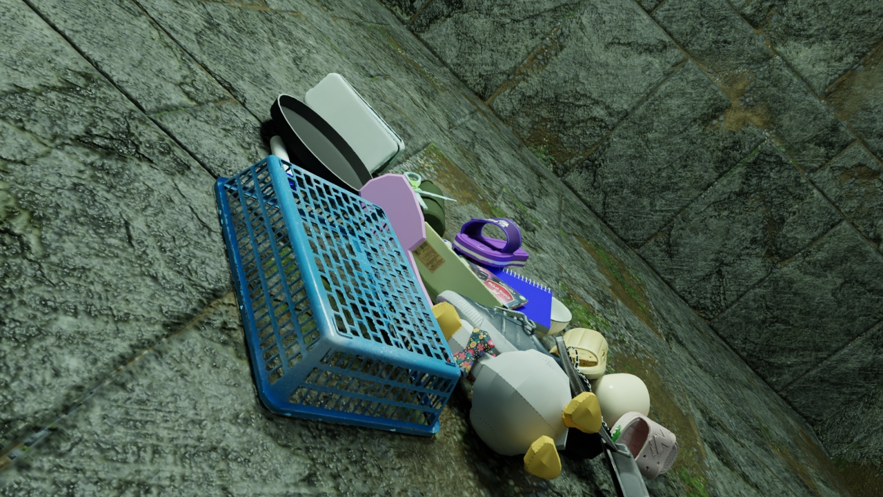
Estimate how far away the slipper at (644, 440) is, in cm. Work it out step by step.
Edges: (623, 414), (669, 468)
Actual span across the line of sight: about 12.5 cm
Apparent span = sqrt((669 - 623)^2 + (468 - 414)^2) = 71 px
Focal length: about 630 px
Distance from the camera = focal length * actual span / apparent span = 630 * 12.5 / 71 = 110.9 cm
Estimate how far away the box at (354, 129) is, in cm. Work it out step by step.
Edges: (318, 83), (392, 163)
Actual span across the line of sight: about 21.5 cm
Apparent span = sqrt((392 - 318)^2 + (163 - 83)^2) = 109 px
Distance from the camera = focal length * actual span / apparent span = 630 * 21.5 / 109 = 124.3 cm
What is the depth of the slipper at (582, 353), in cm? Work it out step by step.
Edges: (588, 328), (588, 379)
Actual span across the line of sight: about 9.7 cm
Apparent span = 379 - 328 = 51 px
Distance from the camera = focal length * actual span / apparent span = 630 * 9.7 / 51 = 119.8 cm
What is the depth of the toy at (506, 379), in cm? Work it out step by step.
Edges: (439, 300), (593, 433)
Actual span across the line of sight: about 27.3 cm
Apparent span = sqrt((593 - 439)^2 + (433 - 300)^2) = 203 px
Distance from the camera = focal length * actual span / apparent span = 630 * 27.3 / 203 = 84.7 cm
